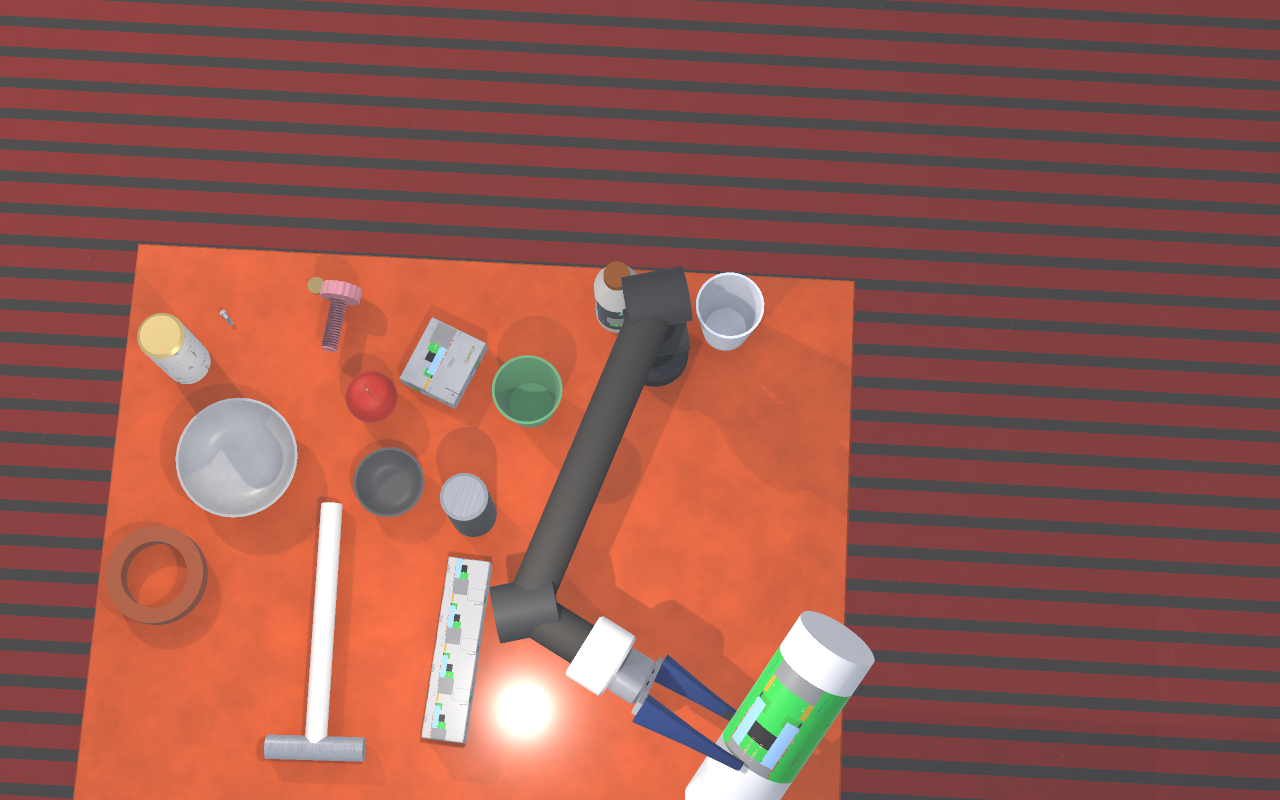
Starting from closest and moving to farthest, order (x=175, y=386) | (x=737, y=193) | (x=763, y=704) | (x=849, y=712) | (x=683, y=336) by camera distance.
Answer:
1. (x=763, y=704)
2. (x=683, y=336)
3. (x=175, y=386)
4. (x=849, y=712)
5. (x=737, y=193)

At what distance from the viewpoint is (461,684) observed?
79.65 inches

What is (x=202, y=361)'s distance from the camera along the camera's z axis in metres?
2.100

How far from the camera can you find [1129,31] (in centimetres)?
301.5

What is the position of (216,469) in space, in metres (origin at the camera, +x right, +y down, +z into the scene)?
(-0.495, 0.081, 2.108)

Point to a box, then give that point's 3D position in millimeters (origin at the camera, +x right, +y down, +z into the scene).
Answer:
(457, 650), at (-206, 282, 2031)

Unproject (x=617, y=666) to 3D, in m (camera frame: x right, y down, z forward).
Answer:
(-0.023, 0.273, 1.848)

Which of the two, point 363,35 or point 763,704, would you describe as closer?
point 763,704

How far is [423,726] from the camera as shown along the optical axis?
201.3 cm

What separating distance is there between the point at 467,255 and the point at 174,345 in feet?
3.170

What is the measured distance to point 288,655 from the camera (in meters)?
2.066

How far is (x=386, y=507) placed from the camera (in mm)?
2095

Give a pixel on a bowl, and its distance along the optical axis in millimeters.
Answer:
(236, 457), 2111 millimeters

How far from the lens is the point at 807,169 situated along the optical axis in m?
2.960

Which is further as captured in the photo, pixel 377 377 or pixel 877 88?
pixel 877 88

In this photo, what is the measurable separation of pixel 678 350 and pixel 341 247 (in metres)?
1.069

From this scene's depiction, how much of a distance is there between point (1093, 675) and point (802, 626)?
1126 millimetres

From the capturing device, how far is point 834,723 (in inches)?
80.76

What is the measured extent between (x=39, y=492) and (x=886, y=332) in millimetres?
1367
